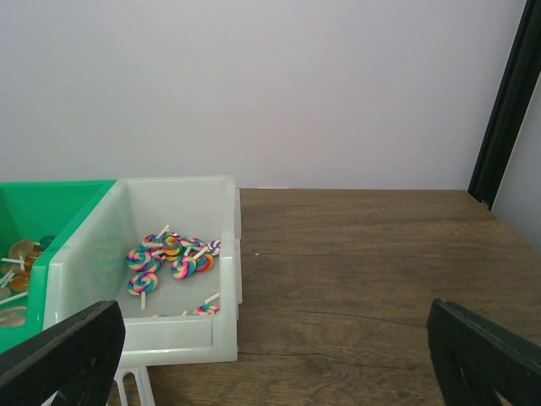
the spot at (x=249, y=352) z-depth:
0.245 m
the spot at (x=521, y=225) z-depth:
0.447 m
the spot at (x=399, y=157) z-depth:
0.512 m
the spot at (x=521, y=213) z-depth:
0.448 m
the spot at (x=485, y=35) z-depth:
0.430 m
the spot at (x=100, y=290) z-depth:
0.260 m
